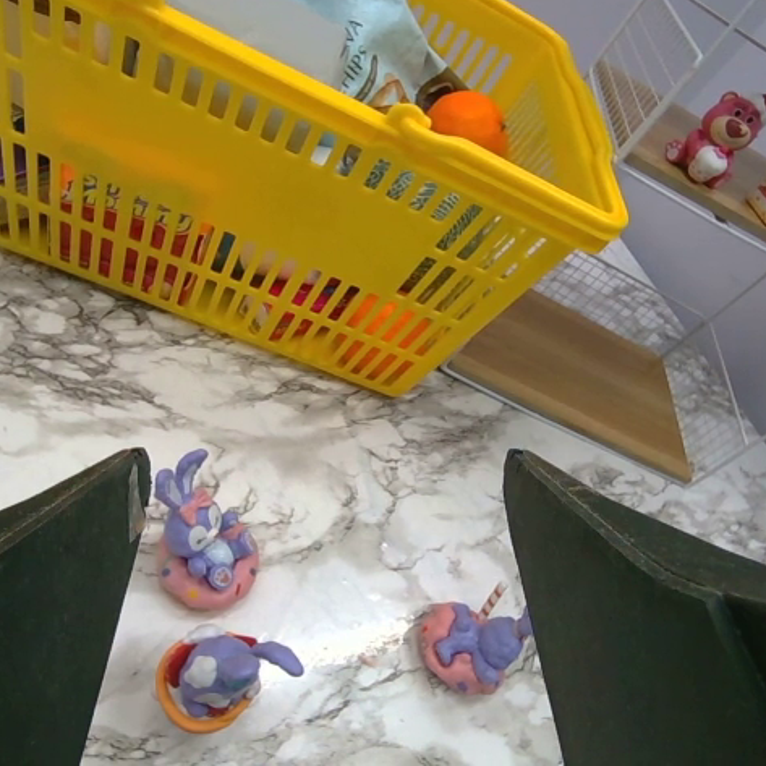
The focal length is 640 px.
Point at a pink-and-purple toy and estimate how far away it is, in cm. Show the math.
Pixel: (208, 551)
Edge pixels: (159, 556), (237, 514)
Size in the image = √((237 - 159)² + (556 - 514)²) = 89 px
Physical size ≈ 5.3 cm
Depth = focal length × physical size / size in the image = 640 × 5.3 / 89 = 38.1 cm
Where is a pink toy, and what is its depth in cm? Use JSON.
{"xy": [737, 119], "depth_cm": 42.6}
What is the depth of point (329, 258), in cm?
42.4
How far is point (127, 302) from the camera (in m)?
0.49
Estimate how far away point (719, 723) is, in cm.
6.5
